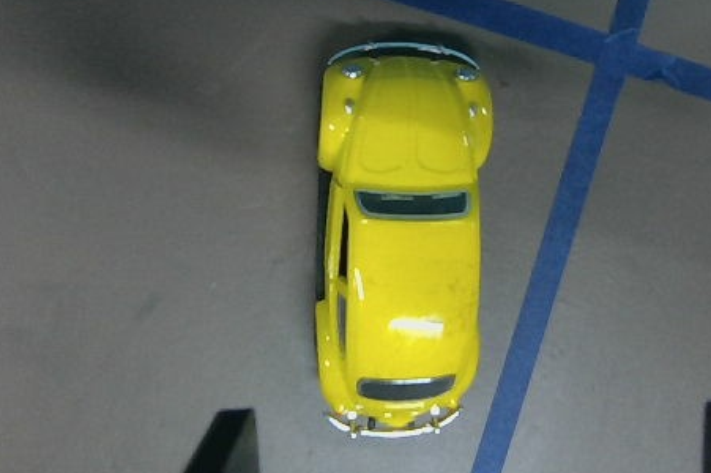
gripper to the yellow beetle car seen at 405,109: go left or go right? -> left
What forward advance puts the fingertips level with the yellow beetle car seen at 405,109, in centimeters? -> 3.9
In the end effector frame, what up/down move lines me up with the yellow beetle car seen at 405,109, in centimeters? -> up: 6.8
